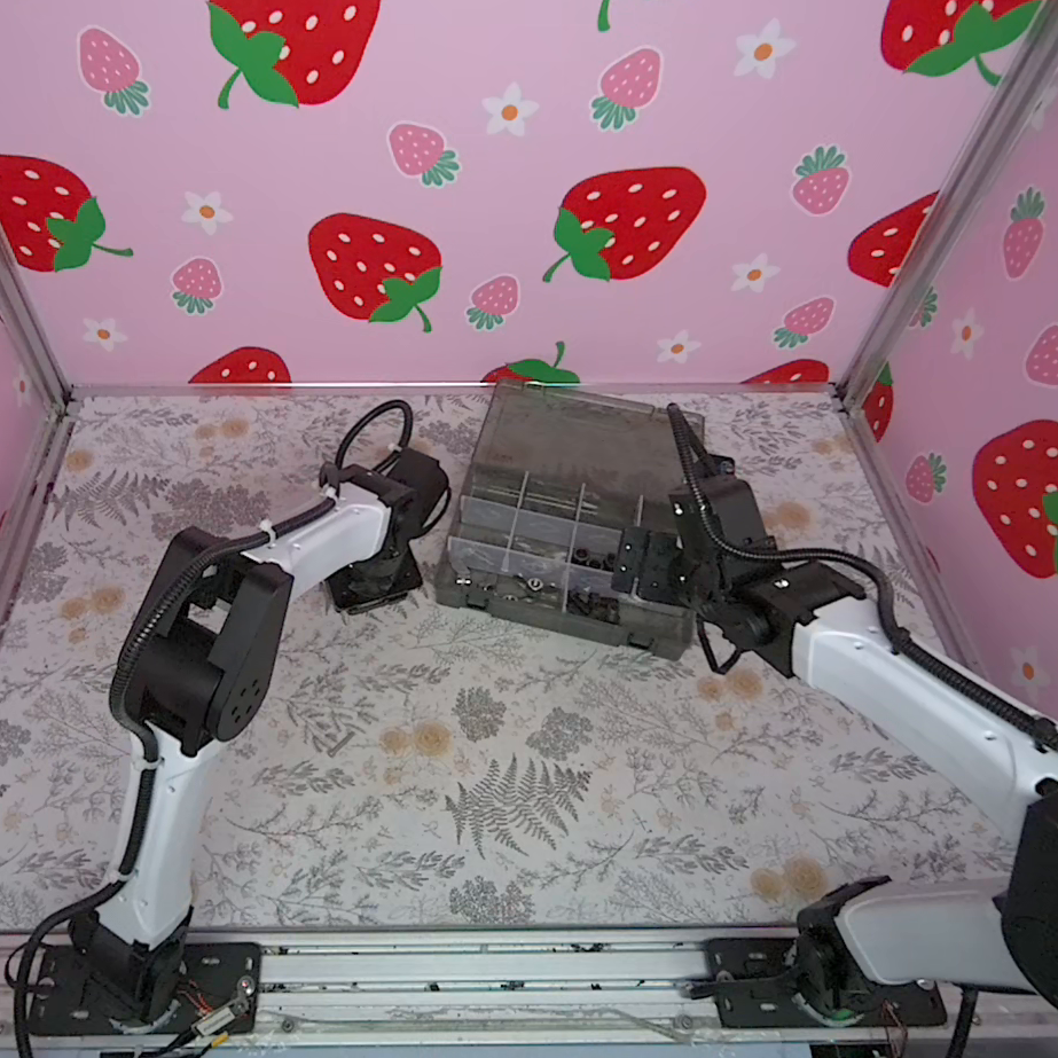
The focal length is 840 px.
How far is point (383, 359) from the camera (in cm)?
122.9
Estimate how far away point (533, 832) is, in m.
0.844
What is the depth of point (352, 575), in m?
0.893
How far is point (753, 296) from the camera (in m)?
1.151
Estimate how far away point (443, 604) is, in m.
1.005
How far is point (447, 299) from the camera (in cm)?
116.2
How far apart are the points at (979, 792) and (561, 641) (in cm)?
51.7
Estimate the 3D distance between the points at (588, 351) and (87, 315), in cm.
71.6
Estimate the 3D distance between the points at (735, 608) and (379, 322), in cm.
69.4
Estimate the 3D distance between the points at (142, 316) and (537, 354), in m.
0.566
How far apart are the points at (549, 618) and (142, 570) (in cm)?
50.5
